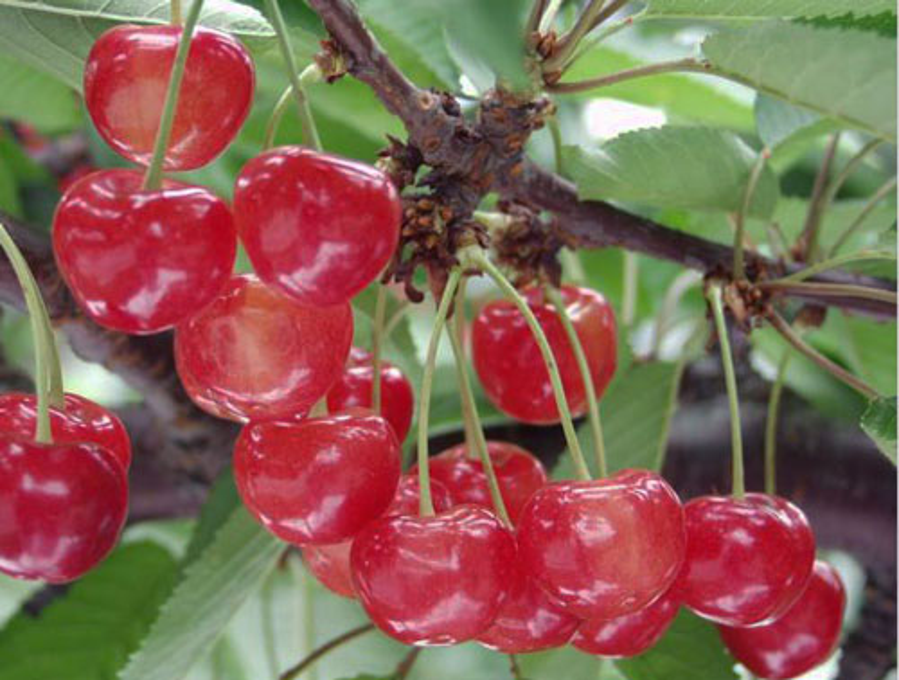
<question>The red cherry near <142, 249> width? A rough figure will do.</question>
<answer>Roughly 2 cm.</answer>
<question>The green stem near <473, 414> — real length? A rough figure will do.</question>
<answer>Roughly 4 cm.</answer>
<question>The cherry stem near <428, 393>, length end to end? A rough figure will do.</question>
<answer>Roughly 3 cm.</answer>
